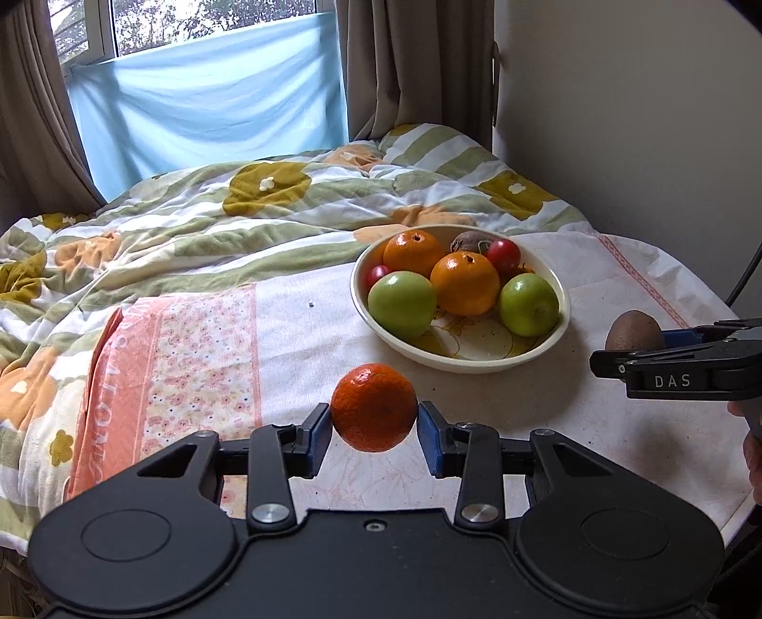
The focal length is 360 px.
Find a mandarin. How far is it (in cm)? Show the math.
Pixel: (374, 403)
Edges: (342, 438), (404, 376)
Size in pixels = sqrt((404 - 342)^2 + (438 - 376)^2) = 88 px
Actual size: about 3.5 cm
Distance = focal length * actual size / size in pixels = 360 * 3.5 / 88 = 14.3 cm
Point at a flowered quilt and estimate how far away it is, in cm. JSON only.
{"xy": [223, 226], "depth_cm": 78.8}
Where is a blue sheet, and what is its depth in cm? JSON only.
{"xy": [257, 91], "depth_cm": 113.5}
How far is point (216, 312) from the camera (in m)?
0.34
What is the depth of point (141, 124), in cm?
103.6
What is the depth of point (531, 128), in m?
1.07
